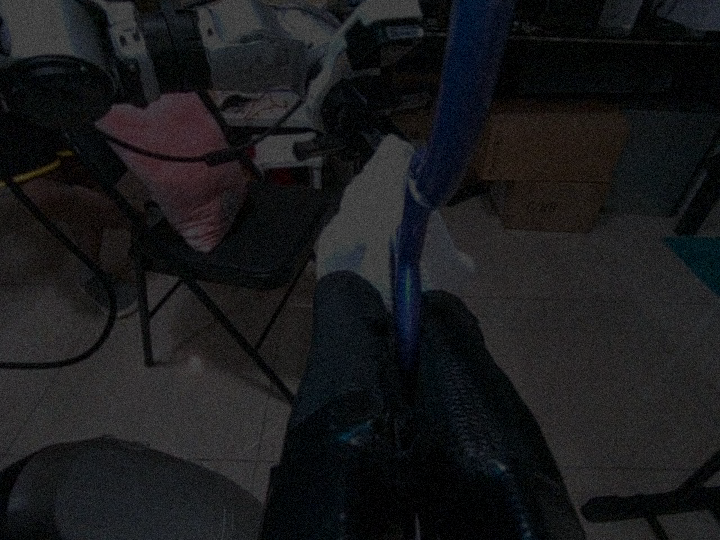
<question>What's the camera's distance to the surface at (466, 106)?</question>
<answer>2.4 inches</answer>
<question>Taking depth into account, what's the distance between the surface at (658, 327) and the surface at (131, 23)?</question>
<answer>49.5 inches</answer>
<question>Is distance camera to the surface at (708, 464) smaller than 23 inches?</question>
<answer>no</answer>
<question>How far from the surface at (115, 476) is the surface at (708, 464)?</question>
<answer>37.1 inches</answer>
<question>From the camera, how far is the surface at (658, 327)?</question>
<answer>44.1 inches</answer>
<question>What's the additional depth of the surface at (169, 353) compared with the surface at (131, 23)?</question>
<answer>32.5 inches</answer>
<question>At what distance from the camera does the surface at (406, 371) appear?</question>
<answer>2.9 inches</answer>
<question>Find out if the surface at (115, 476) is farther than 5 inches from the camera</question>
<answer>yes</answer>
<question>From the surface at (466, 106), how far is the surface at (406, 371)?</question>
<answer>1.6 inches</answer>
